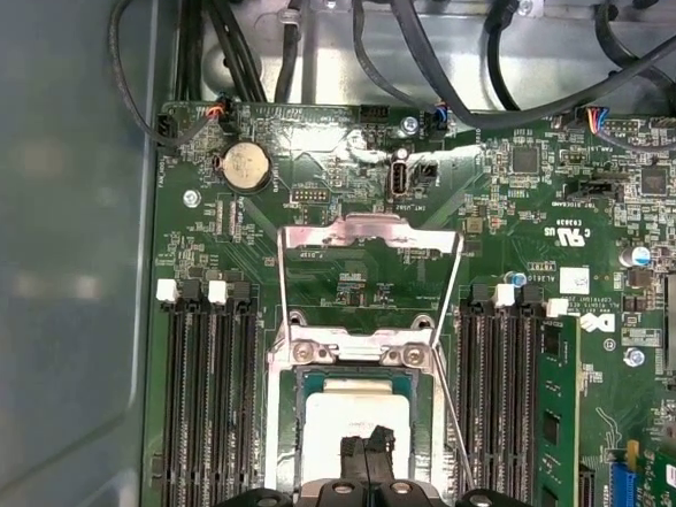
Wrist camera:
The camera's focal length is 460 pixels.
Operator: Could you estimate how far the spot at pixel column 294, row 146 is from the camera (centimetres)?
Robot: Roughly 20.2 centimetres
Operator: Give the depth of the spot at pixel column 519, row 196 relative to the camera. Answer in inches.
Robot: Roughly 7.9 inches
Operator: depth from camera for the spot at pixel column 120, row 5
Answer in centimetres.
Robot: Roughly 16.4 centimetres
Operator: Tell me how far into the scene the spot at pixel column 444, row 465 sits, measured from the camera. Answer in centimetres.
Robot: Roughly 19.1 centimetres
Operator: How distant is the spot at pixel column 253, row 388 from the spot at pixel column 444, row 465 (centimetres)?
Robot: Roughly 8.8 centimetres
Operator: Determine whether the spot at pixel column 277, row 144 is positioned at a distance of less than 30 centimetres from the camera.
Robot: Yes
